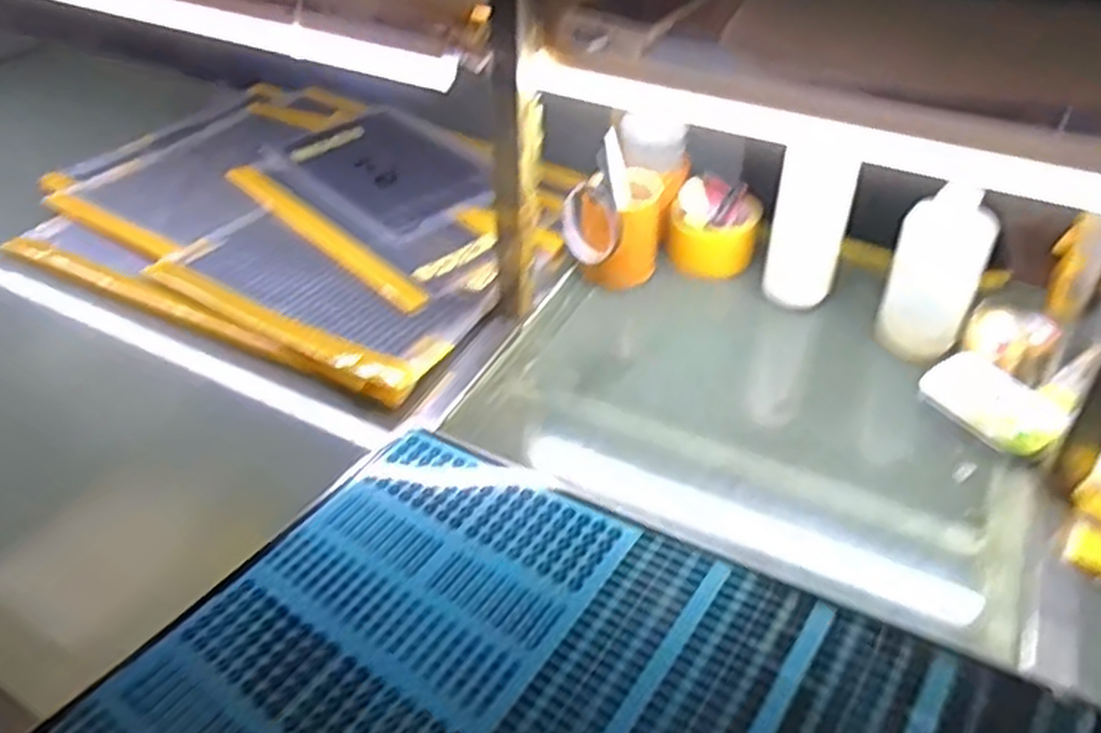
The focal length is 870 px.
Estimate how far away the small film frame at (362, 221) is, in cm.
105.4
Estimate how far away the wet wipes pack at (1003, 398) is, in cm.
78.0
